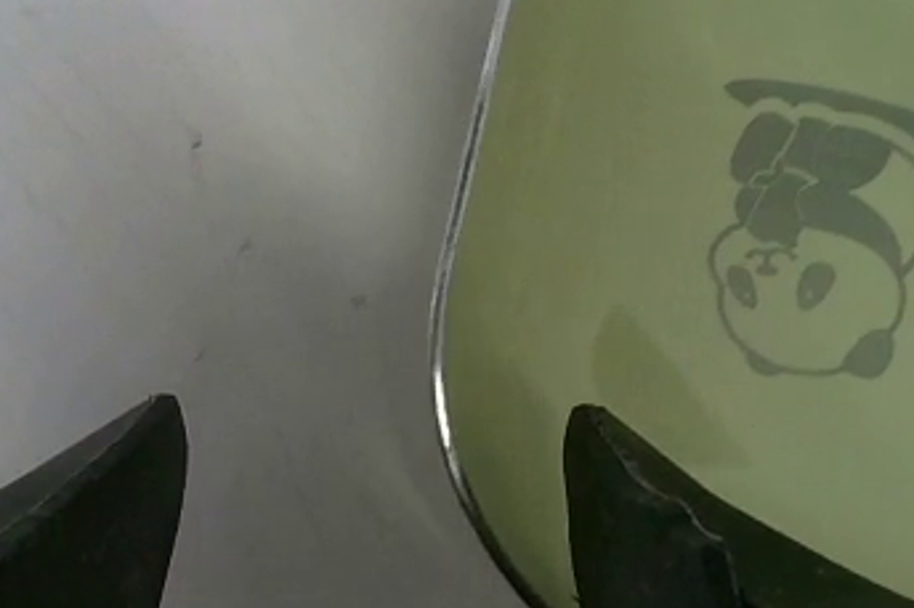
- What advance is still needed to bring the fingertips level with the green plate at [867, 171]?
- 5cm
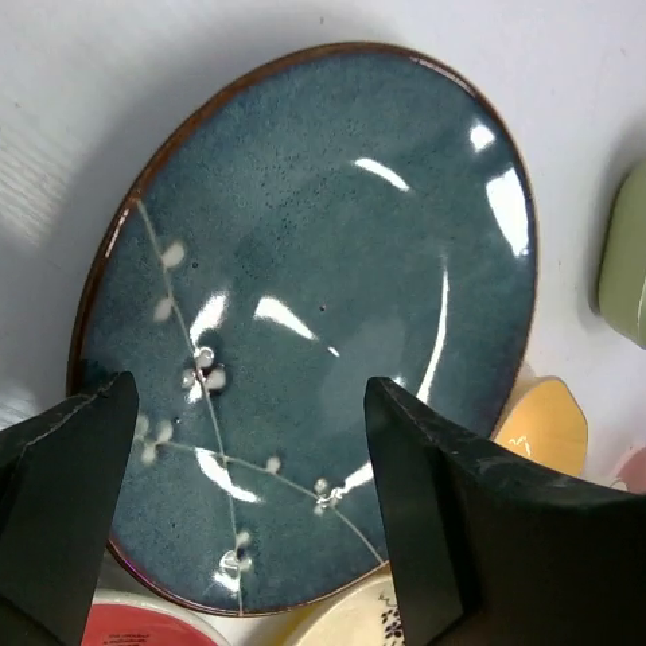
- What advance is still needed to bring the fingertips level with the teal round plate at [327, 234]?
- 7cm
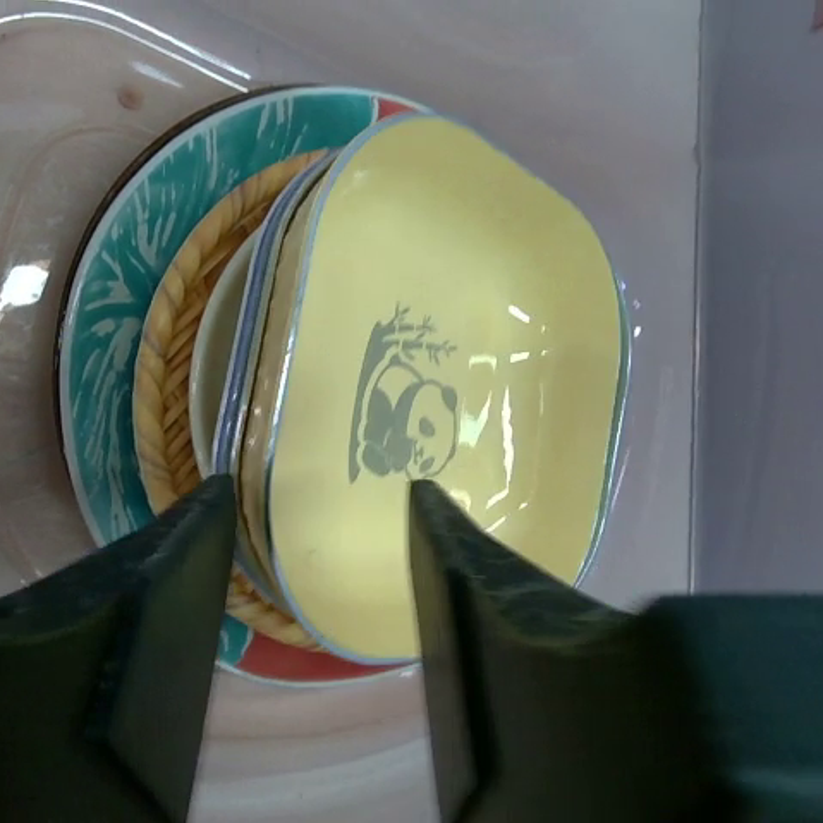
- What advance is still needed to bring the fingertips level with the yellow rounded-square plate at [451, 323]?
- 8cm
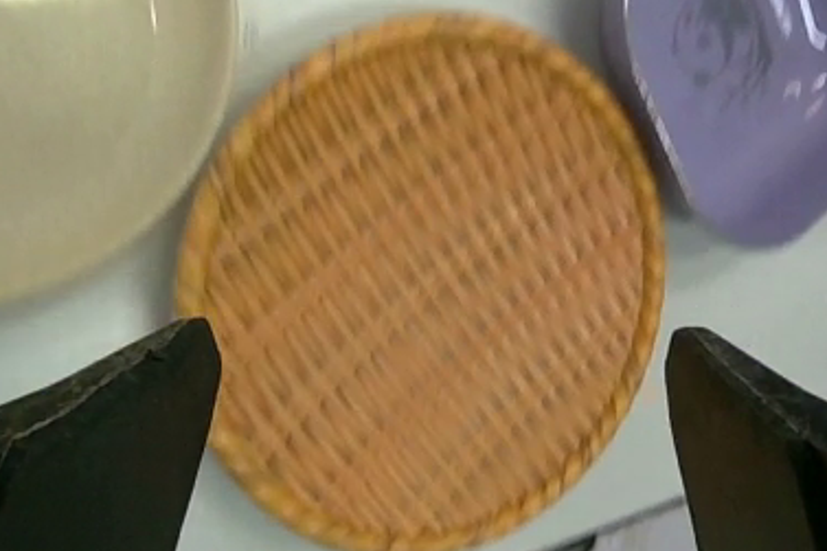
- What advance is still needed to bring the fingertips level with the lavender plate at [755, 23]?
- 22cm
